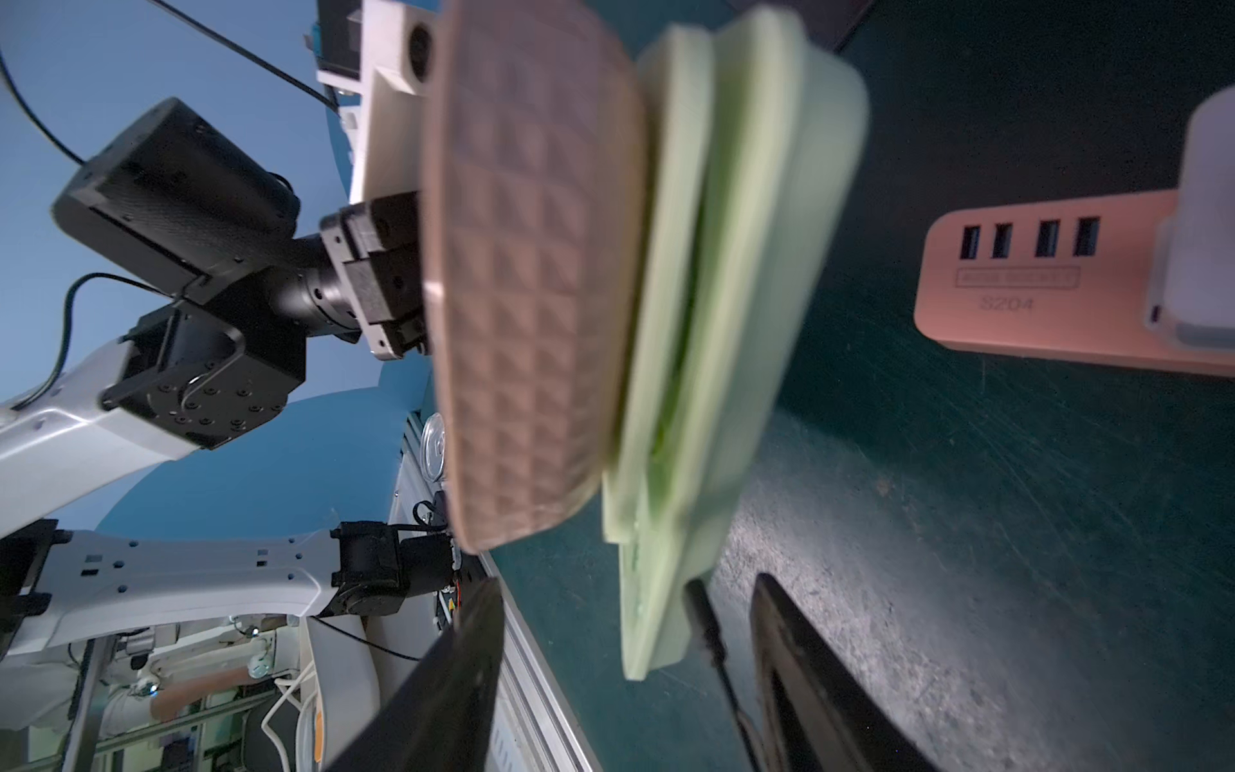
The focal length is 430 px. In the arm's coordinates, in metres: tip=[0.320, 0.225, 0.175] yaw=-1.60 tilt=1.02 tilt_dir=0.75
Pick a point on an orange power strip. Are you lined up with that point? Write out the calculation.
Orange power strip: at (1035, 275)
Where the gripper would land if lowered vertically: (700, 586)
Error right in the picture ≈ 0.065 m
Error up in the picture ≈ 0.091 m
Picture right, in the arm's axes = (cos(yaw), sin(yaw)) = (cos(-1.60), sin(-1.60)) = (-0.029, -1.000)
Picture up, in the arm's axes = (-sin(yaw), cos(yaw)) = (1.000, -0.029)
Move = error right · picture right + error up · picture up = 0.065 · (-0.029, -1.000) + 0.091 · (1.000, -0.029) = (0.089, -0.068) m
New position = tip + move = (0.320, 0.225) + (0.089, -0.068) = (0.409, 0.157) m
Distance to move = √(0.089² + (-0.068)²) = 0.112 m
Lined up (within 0.02 m)? 0.112 ≥ 0.02, so no
